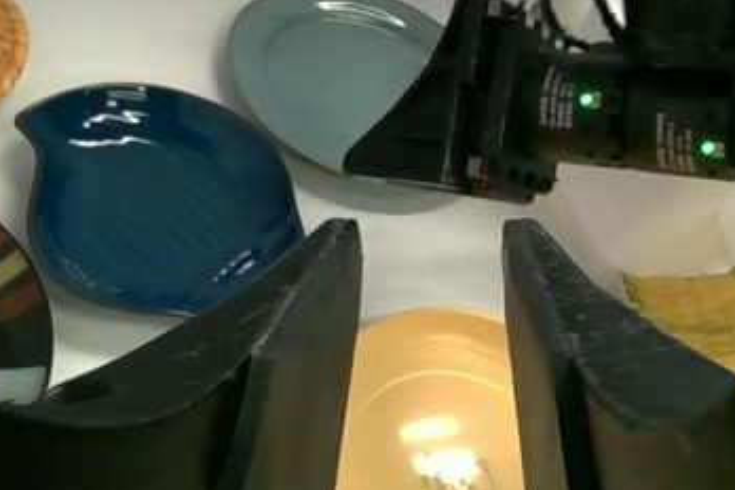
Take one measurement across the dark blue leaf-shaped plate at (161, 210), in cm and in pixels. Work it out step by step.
True size ≈ 14.8 cm
Edge pixels: (28, 213), (290, 183)
Size in pixels = √((290 − 28)² + (213 − 183)²) = 264 px
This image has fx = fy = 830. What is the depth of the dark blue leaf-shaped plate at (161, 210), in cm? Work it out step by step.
Distance = focal length × true size ÷ size in pixels = 830 × 14.8 ÷ 264 = 46.5 cm
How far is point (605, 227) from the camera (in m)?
0.607
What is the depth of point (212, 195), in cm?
50.3
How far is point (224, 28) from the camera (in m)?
0.631
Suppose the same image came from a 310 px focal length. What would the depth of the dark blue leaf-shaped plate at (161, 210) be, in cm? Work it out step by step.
Distance = focal length × true size ÷ size in pixels = 310 × 14.8 ÷ 264 = 17.4 cm
